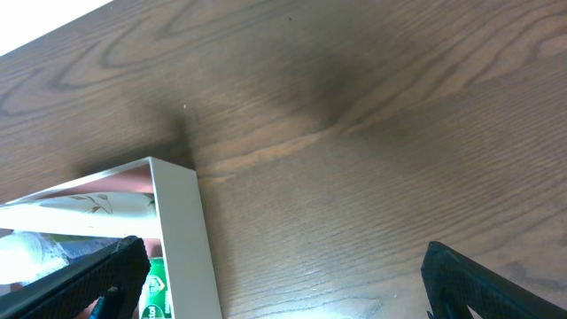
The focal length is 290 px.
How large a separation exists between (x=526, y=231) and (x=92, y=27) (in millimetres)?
645

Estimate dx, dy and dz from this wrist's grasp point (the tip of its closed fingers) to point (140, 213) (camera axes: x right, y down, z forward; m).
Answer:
(-0.125, 0.014, 0.159)

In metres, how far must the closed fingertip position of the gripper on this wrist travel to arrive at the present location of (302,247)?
0.238

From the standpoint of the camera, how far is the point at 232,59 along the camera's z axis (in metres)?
0.393

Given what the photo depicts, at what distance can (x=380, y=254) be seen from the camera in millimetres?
304

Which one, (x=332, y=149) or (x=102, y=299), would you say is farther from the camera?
(x=332, y=149)

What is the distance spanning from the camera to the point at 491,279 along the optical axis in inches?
2.63

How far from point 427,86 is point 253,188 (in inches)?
9.27

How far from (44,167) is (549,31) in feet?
2.208

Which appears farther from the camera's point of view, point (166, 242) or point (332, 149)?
point (332, 149)

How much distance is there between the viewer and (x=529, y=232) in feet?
0.919

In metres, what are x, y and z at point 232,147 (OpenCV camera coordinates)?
(-0.061, -0.014, 0.366)

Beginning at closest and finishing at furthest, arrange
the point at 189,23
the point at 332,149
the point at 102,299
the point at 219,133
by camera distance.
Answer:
the point at 102,299 → the point at 332,149 → the point at 219,133 → the point at 189,23

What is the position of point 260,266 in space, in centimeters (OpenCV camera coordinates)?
(-2.3, 12.3, 32.8)

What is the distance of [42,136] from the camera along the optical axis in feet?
1.430

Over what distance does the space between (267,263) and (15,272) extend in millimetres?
232

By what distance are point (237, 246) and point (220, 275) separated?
39mm

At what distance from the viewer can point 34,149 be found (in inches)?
17.06

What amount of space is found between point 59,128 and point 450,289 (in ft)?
1.729

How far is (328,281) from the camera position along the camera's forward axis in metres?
0.310

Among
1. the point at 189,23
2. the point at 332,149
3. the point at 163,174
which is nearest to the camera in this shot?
the point at 163,174

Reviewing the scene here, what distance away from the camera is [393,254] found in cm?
30.2

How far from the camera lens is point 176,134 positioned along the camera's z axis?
38.7 centimetres

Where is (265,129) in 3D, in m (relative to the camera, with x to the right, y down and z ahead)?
(-0.019, -0.036, 0.361)

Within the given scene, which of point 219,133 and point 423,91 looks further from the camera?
point 219,133

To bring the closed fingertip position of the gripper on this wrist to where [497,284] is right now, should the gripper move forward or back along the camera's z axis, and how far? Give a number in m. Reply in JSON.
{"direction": "back", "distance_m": 0.030}

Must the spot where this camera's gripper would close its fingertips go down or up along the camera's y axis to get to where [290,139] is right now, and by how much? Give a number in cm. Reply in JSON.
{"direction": "up", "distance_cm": 5.8}
